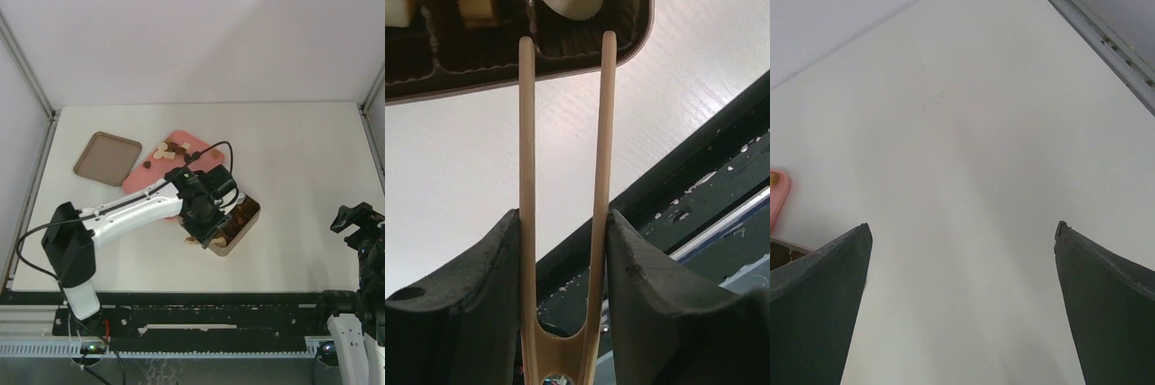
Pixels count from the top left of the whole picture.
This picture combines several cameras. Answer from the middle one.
Q1. Am I to the right of the tan tin at [454, 89], meaning I should slide left? Write 1 for yes and 0 for no.
A1. 1

Q2. the dark ribbed insert at [391, 56] less than 4.8 centimetres from the end effector fingertips
Write 1 for yes and 0 for no.
A2. 0

Q3. The tan tin at [454, 89] — how far ahead of the fingertips along the approach axis? Reply in plain English.
A3. Moving straight along its axis, the tool tip reaches the level of the tan tin at [454, 89] after 5.1 centimetres.

